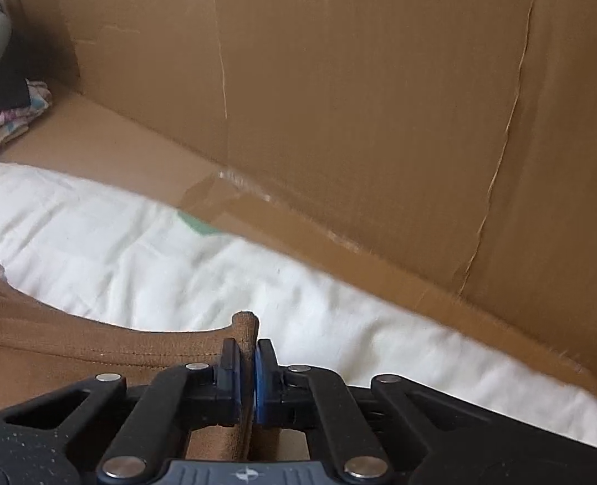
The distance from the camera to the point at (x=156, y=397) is 0.071 m.
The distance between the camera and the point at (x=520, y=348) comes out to 0.207 m.
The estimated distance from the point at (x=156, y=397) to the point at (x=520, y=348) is 0.209 m.
